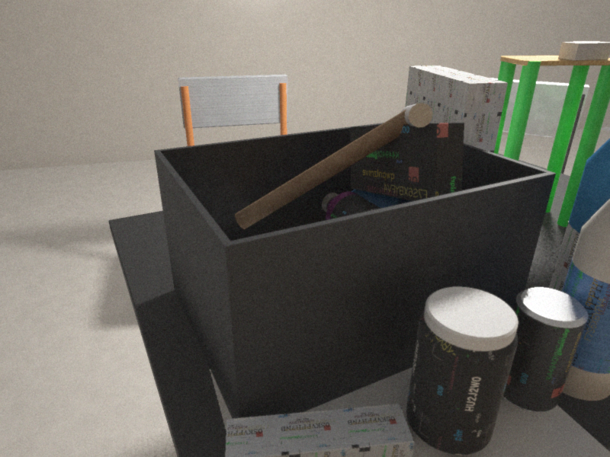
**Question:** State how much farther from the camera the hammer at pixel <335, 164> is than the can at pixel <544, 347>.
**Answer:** ~12.9 cm.

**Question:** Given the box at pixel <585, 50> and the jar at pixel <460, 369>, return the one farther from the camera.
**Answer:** The box.

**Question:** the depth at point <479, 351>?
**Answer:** ~37.8 cm.

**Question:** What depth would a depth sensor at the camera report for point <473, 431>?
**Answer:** ~41.5 cm.

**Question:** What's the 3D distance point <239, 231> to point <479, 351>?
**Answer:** ~41.6 cm.

